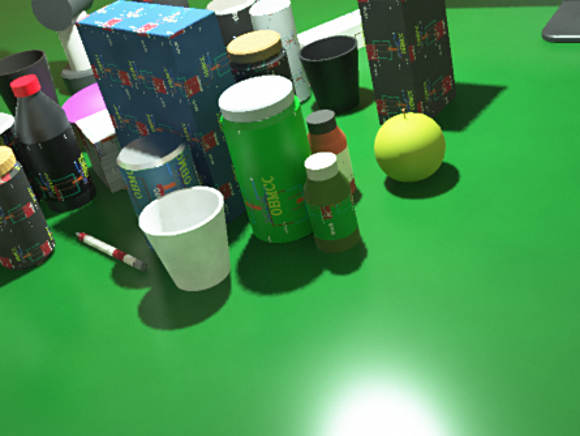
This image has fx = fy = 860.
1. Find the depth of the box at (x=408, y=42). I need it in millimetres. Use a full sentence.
The box at (x=408, y=42) has a depth from the camera of 953 mm.
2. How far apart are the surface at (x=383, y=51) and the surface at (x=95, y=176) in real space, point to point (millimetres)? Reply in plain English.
Straight-line distance, the surface at (x=383, y=51) to the surface at (x=95, y=176): 397 mm.
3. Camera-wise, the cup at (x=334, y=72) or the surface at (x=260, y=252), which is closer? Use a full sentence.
In the depth comparison of the cup at (x=334, y=72) and the surface at (x=260, y=252), the closer one is the surface at (x=260, y=252).
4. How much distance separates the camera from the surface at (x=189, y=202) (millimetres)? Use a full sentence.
The depth of the surface at (x=189, y=202) is 856 mm.
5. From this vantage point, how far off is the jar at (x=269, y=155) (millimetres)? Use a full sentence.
The depth of the jar at (x=269, y=155) is 809 mm.
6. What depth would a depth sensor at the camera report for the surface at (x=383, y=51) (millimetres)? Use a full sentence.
The camera sees the surface at (x=383, y=51) at a depth of 978 mm.
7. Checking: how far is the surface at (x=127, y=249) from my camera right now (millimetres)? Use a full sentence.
From the look of it, the surface at (x=127, y=249) is 928 mm from the camera.
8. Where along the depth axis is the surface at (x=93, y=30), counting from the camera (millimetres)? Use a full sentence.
The surface at (x=93, y=30) is at a depth of 905 mm.
